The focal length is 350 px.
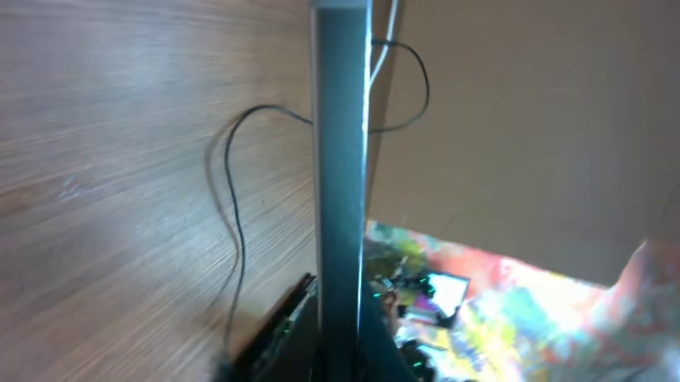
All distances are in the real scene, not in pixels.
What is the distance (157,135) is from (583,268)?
97.9 cm

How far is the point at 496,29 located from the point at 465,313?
91.50 inches

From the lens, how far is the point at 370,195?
102.1cm

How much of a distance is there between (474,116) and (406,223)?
35.5 centimetres

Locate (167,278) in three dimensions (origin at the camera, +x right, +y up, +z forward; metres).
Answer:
(-0.168, -0.084, 0.331)

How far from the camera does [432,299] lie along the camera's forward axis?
97.63 inches

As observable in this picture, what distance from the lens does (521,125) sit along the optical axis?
0.791 m

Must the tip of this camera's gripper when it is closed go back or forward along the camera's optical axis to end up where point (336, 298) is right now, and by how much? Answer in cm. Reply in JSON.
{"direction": "back", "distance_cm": 2.6}

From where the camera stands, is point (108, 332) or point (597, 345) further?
point (597, 345)

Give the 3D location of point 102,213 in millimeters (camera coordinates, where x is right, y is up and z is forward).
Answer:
(-175, -16, 250)

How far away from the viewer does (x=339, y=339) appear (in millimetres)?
73

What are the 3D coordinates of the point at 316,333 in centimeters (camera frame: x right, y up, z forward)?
(-0.5, -3.2, 7.6)

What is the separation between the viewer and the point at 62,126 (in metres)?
0.210

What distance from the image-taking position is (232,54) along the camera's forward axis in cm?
32.8

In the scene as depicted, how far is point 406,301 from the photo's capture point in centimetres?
244.5

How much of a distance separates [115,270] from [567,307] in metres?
2.724

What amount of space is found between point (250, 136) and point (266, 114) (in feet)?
0.120

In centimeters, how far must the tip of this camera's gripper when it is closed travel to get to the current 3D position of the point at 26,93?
21.6

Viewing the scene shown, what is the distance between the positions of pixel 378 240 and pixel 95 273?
2529mm

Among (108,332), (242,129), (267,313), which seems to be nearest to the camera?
(108,332)

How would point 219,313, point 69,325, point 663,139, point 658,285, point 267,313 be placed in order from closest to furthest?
point 69,325
point 219,313
point 267,313
point 663,139
point 658,285

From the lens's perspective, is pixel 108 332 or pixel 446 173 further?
pixel 446 173

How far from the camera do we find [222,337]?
0.460 metres

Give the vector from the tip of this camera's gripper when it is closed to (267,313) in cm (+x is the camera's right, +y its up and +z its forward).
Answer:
(-12.2, -17.0, 47.9)

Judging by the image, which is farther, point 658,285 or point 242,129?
point 658,285

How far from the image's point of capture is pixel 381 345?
0.066m

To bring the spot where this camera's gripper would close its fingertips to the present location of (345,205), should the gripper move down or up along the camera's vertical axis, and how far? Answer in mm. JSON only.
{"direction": "up", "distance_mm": 31}
